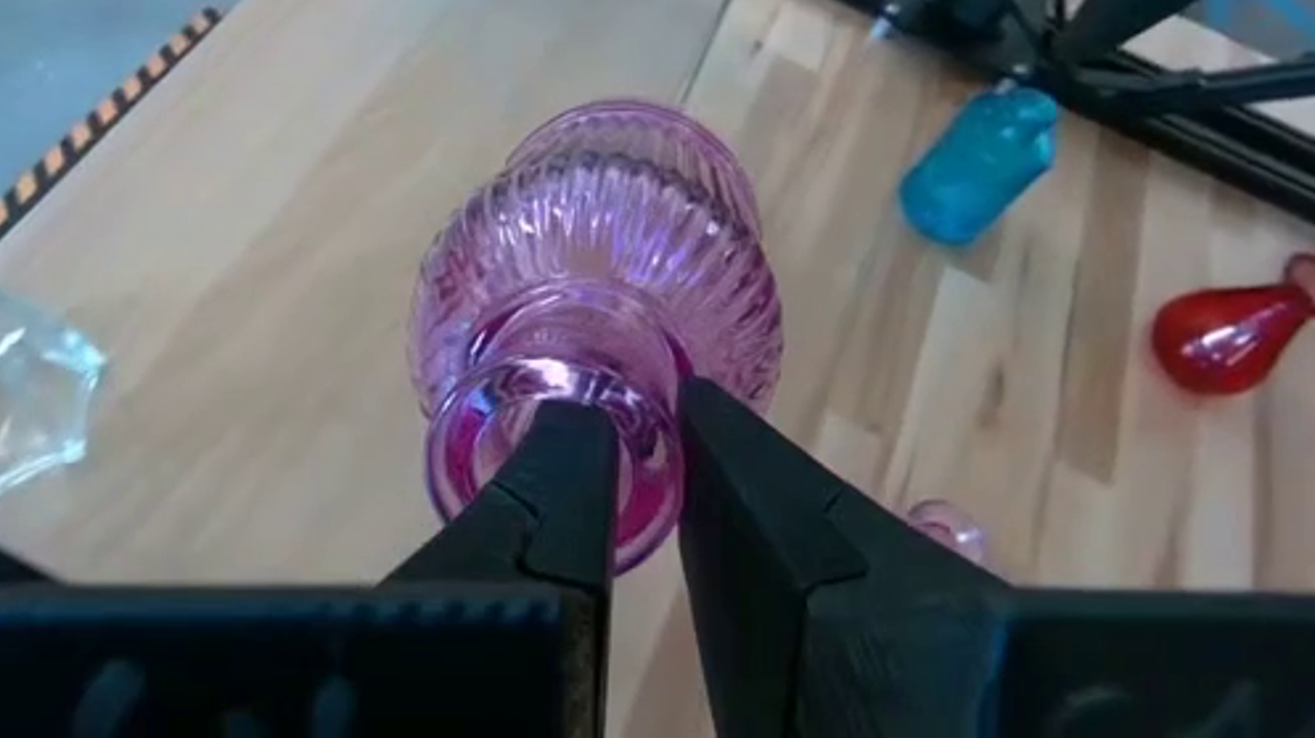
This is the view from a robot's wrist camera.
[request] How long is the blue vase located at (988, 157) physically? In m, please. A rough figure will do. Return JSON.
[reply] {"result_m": 0.12}
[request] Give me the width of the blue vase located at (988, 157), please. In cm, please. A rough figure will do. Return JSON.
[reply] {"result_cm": 6}
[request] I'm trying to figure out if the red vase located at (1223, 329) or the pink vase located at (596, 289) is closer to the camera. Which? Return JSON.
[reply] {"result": "pink vase"}
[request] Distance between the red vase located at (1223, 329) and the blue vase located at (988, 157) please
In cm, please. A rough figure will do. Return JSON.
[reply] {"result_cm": 18}
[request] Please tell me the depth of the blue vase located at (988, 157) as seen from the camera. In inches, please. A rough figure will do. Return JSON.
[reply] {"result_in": 21}
